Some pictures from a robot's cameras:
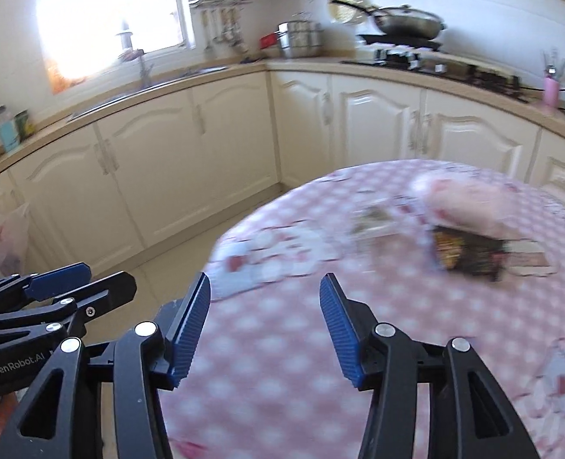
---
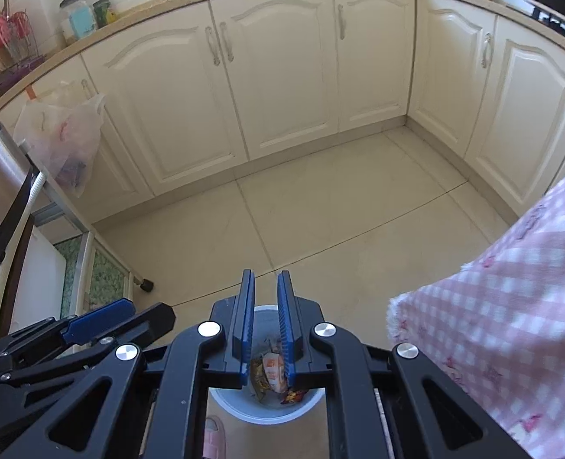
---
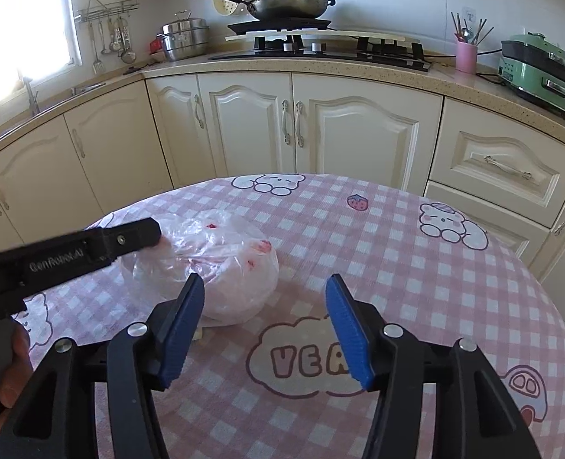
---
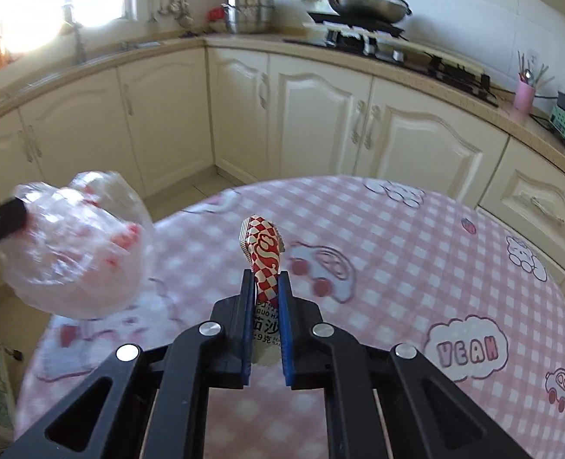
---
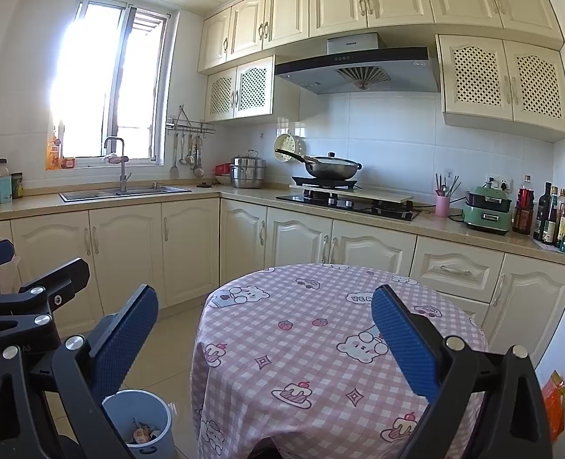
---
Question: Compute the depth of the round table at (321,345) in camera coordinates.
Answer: around 0.409 m

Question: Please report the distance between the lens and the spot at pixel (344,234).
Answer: around 1.225 m

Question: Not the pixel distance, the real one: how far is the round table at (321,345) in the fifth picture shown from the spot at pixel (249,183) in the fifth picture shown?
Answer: around 1.706 m

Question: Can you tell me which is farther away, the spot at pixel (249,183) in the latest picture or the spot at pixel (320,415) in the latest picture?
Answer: the spot at pixel (249,183) in the latest picture

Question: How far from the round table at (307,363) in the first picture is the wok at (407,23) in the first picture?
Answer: around 1.158 m

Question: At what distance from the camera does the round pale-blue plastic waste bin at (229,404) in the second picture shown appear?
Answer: around 0.423 m

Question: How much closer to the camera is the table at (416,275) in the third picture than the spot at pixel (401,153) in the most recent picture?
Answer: 1.317 m

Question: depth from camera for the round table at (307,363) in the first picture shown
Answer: around 0.164 m

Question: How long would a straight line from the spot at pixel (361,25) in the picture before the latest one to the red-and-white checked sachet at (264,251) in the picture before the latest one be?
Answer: around 0.952 m

